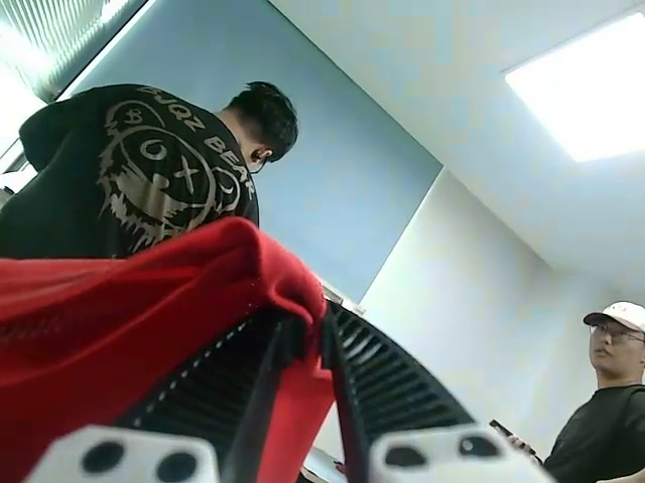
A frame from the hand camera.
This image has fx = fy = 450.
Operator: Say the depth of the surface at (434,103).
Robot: Around 2253 mm.
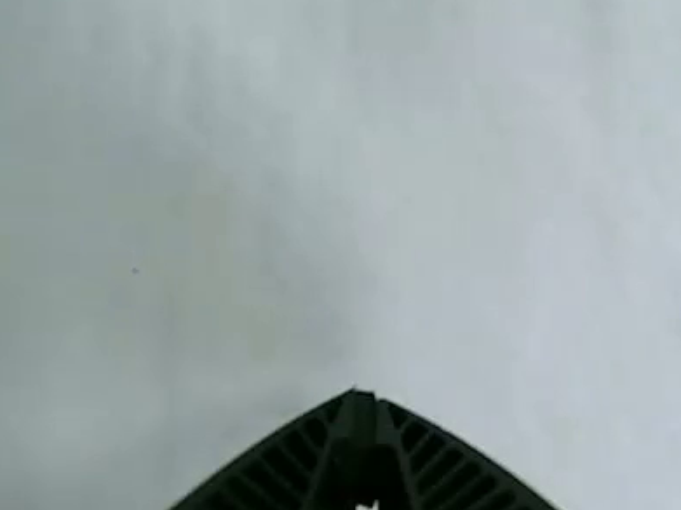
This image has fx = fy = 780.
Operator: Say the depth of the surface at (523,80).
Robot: Around 123 mm.
